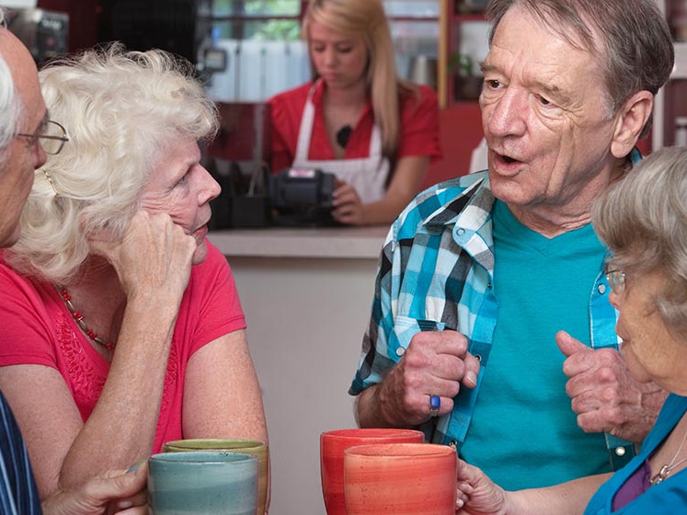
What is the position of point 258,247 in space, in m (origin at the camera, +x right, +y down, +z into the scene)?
(-0.26, -0.03, 3.34)

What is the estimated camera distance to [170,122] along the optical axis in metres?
1.59

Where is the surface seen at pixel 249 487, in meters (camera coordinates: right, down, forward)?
(-0.09, 0.23, 1.08)

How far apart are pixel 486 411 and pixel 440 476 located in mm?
507

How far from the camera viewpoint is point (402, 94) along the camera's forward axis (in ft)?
14.1

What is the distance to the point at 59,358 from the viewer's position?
60.7 inches

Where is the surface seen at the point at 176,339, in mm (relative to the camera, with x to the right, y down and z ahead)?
(-255, 125, 1674)

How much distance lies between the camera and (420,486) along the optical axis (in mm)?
1082

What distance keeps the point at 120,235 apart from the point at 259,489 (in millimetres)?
507

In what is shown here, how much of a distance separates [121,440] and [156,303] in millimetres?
198

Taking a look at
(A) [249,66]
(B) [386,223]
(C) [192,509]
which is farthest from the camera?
(A) [249,66]

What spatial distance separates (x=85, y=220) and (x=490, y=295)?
1.95ft

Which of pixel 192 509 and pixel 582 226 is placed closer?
pixel 192 509

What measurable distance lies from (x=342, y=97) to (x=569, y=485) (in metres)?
2.99

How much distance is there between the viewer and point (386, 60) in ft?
13.7

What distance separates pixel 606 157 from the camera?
162cm

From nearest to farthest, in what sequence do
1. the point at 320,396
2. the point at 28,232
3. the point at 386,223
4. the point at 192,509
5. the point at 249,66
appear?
the point at 192,509 < the point at 28,232 < the point at 320,396 < the point at 386,223 < the point at 249,66

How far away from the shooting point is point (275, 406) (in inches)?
133

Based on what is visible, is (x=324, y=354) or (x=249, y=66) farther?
(x=249, y=66)

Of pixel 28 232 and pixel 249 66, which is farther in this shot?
pixel 249 66

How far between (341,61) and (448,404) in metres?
2.79

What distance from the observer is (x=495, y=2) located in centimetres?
164

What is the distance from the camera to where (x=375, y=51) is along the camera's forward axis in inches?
163
